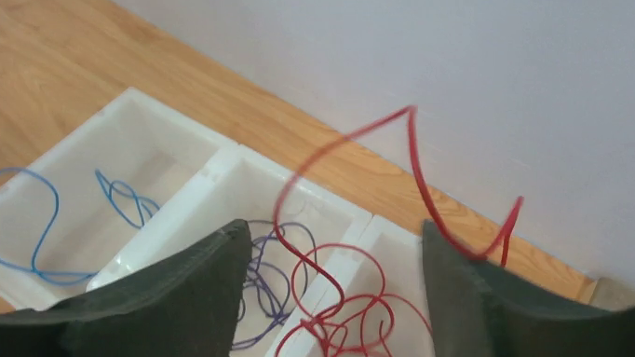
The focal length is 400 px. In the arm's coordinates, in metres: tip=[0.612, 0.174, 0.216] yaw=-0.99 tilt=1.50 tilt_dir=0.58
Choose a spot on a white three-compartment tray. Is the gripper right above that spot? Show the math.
White three-compartment tray: at (212, 183)
Spot straight below the gripper: (329, 324)
Gap right in the image ~ -0.089 m
Gap up in the image ~ 0.099 m
Image right, in the arm's axes = (cos(yaw), sin(yaw)) = (cos(-0.99), sin(-0.99)) = (0.549, -0.836)
Image up, in the arm's axes = (-sin(yaw), cos(yaw)) = (0.836, 0.549)
Move = gap right * image right + gap up * image up = -0.089 * (0.549, -0.836) + 0.099 * (0.836, 0.549) = (0.034, 0.129) m
Goal = tip + move = (0.612, 0.174) + (0.034, 0.129) = (0.646, 0.303) m
Length of the move = sqrt(0.034**2 + 0.129**2) = 0.133 m
Lined up (within 0.02 m)? 0.133 >= 0.02, so no
